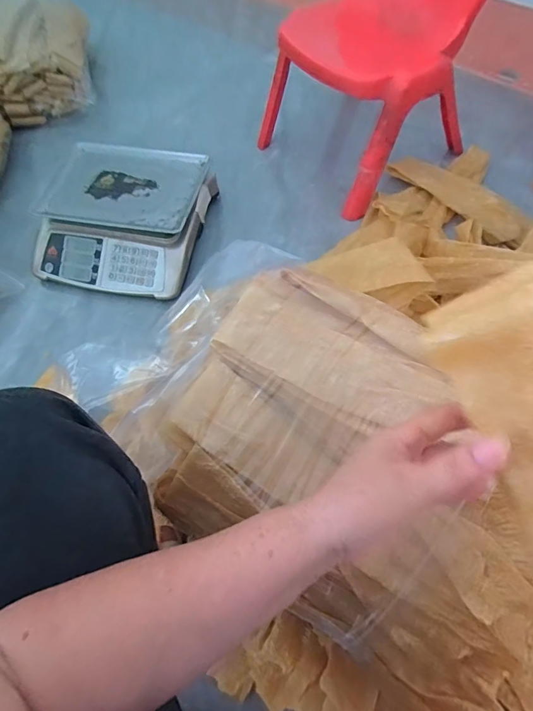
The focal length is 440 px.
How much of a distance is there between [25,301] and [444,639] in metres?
0.968

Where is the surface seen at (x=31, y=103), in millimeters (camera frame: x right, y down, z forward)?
(-627, -673, 1165)

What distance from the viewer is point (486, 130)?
3.625 feet

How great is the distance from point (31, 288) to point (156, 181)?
362 mm

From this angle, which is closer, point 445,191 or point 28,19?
point 445,191

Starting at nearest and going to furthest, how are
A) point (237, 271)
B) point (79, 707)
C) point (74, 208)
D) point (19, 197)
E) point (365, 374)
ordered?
point (79, 707) < point (365, 374) < point (237, 271) < point (74, 208) < point (19, 197)

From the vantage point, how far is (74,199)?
95.2cm

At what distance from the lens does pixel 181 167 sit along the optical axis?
955 mm

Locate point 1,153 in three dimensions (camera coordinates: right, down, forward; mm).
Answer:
(-672, -512, 1105)

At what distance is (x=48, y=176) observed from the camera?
3.444ft

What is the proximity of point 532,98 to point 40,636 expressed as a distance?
4.713ft

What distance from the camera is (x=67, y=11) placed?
1245 millimetres

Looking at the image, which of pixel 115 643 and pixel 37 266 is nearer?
pixel 115 643

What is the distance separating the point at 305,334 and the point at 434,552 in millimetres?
242

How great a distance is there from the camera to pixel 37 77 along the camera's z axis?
115.5 cm

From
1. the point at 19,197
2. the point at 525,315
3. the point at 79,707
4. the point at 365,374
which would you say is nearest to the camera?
the point at 525,315

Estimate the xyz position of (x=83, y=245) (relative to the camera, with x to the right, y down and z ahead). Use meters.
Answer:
(-0.391, -0.235, 0.929)

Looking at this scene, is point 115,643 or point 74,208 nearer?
point 115,643

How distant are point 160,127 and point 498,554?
121.0 centimetres

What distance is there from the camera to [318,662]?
520mm

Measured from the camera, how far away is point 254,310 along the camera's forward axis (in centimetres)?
47.5

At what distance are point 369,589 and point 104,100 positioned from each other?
1.379 metres

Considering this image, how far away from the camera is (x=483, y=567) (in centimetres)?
37.9
